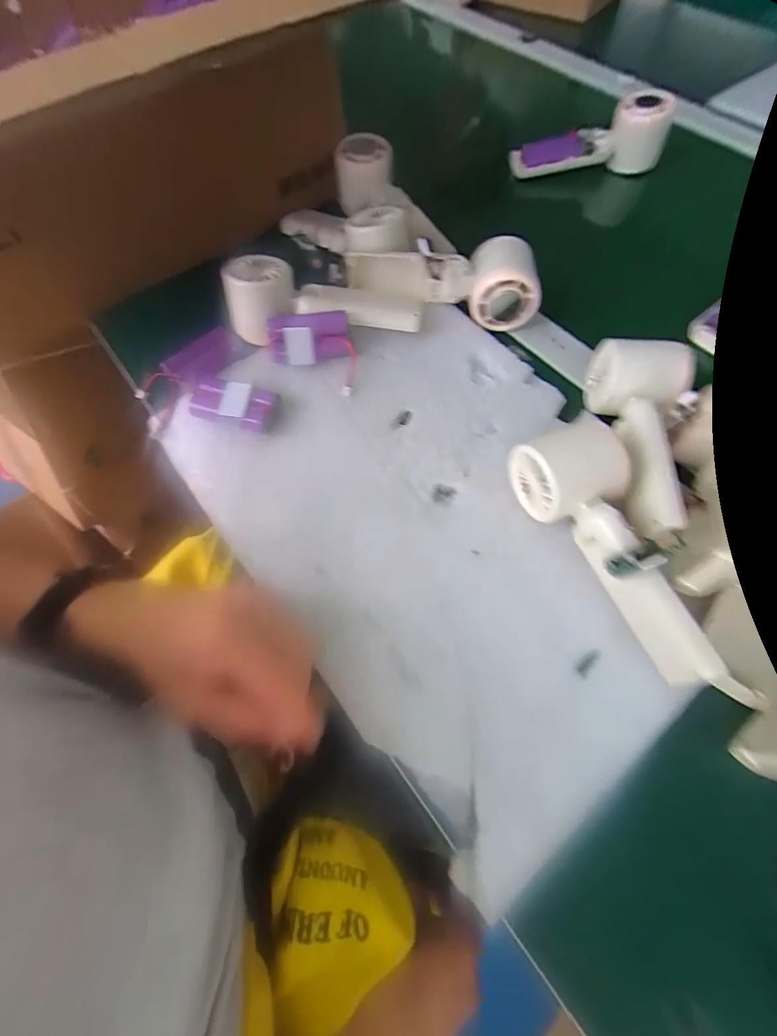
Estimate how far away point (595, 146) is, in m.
0.476
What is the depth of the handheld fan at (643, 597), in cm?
25.8
